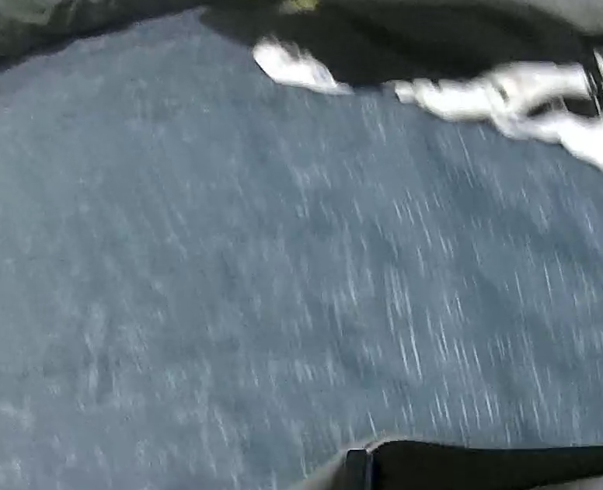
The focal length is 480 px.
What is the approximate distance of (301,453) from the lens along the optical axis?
15.9 cm

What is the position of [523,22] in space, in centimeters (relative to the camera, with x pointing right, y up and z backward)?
(14.1, 15.9, -27.7)

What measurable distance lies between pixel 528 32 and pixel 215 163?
224 millimetres

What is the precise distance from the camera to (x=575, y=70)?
29.5cm

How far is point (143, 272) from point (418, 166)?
157 mm

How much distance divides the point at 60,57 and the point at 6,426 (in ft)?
1.266

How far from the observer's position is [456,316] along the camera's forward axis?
0.636 ft

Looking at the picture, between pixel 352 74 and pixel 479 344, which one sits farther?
pixel 352 74

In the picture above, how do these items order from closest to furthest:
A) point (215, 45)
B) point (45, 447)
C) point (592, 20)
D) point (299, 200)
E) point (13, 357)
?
point (45, 447)
point (13, 357)
point (299, 200)
point (592, 20)
point (215, 45)

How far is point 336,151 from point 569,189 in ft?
0.453

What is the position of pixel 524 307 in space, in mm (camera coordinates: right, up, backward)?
(98, -26, -195)

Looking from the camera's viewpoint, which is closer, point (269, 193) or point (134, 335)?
point (134, 335)

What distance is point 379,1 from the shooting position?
283 millimetres

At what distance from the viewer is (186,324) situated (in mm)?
200

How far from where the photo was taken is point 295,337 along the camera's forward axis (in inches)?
7.56

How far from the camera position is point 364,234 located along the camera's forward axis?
229mm

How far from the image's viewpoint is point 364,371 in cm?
18.0

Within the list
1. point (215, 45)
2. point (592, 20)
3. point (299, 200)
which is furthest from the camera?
point (215, 45)

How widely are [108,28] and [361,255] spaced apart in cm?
39.8

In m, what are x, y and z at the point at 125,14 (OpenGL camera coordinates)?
(-0.184, 0.239, -0.423)

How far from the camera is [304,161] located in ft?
0.882

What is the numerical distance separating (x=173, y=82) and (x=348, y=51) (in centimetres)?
13.2

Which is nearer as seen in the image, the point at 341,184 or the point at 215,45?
the point at 341,184
